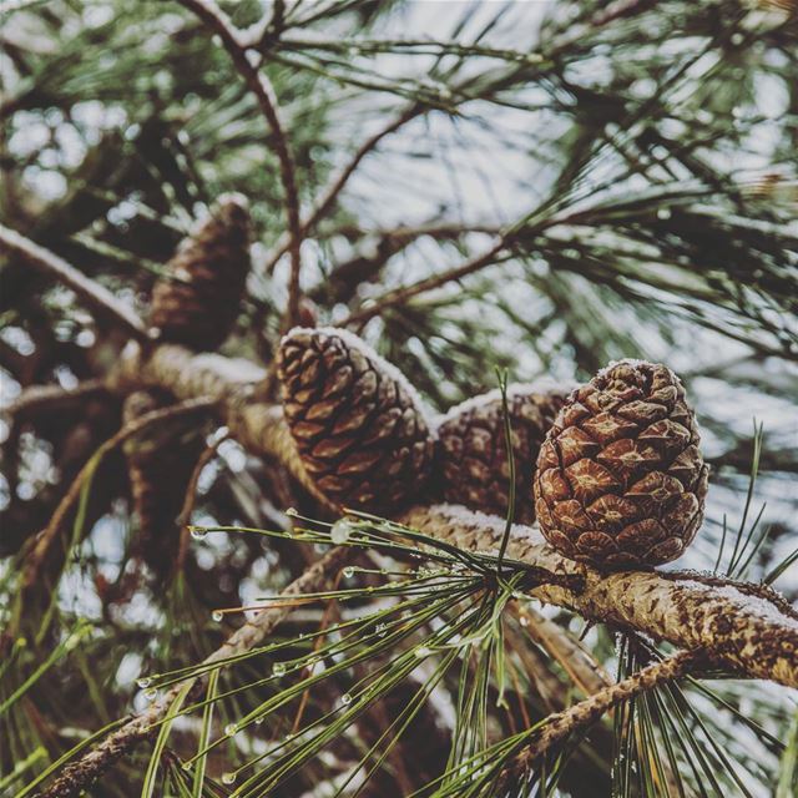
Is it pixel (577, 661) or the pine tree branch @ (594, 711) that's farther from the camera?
Pixel (577, 661)

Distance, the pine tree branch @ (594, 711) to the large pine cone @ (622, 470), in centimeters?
Approximately 9.9 cm

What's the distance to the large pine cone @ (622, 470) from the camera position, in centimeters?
Approximately 47.2 cm

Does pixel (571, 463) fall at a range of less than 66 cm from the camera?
Yes

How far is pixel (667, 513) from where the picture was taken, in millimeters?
Approximately 469 mm

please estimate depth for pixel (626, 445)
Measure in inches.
Approximately 18.7 in

